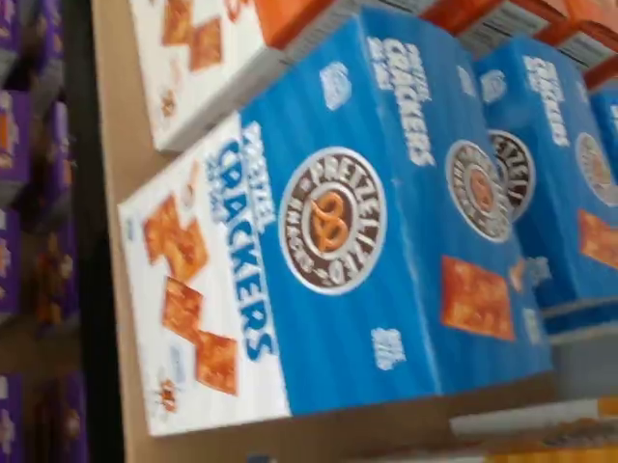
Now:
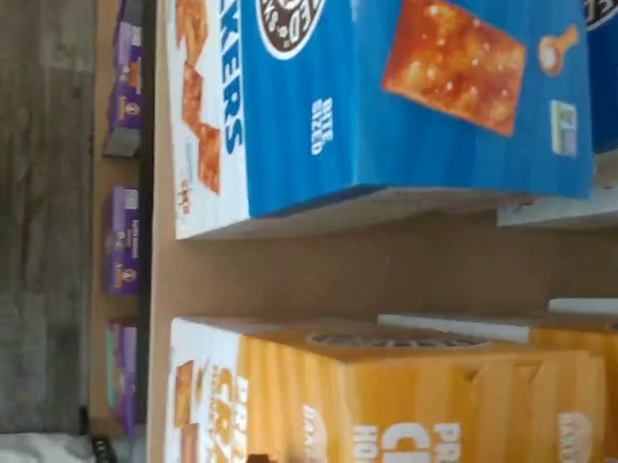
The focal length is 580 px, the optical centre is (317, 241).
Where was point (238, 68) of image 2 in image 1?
[261, 292]
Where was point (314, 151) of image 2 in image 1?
[382, 368]
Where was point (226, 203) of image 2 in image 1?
[249, 402]
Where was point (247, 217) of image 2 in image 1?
[286, 415]
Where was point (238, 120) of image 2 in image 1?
[265, 334]
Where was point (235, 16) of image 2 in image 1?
[252, 253]
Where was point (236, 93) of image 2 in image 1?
[260, 312]
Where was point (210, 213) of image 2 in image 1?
[219, 412]
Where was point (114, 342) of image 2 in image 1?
out of view
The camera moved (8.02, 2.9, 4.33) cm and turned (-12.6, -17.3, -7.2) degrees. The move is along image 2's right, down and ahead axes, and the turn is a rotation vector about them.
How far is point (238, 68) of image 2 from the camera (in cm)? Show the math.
Same point in image 1: (261, 292)
Lens distortion: small
Without the rotation = (261, 292) rotated by (12.6, 17.3, 7.2) degrees = (441, 167)
Disparity in x = 441 - 238 = 203 px
Pixels from centre = 441 - 317 = 124 px
Depth = (focal length · move right - pixels from centre · move ahead) / disparity = (580 · 8.02 - 124 · 4.33) / 203 = (4651.6 - 536.92) / 203 = 4114.68 / 203 = 20.3 cm
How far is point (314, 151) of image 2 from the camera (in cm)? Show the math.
Same point in image 1: (382, 368)
Lens distortion: small
Without the rotation = (382, 368) rotated by (12.6, 17.3, 7.2) degrees = (558, 262)
Disparity in x = 558 - 314 = 244 px
Pixels from centre = 558 - 317 = 241 px
Depth = (focal length · move right - pixels from centre · move ahead) / disparity = (580 · 8.02 - 241 · 4.33) / 244 = (4651.6 - 1043.53) / 244 = 3608.07 / 244 = 14.8 cm
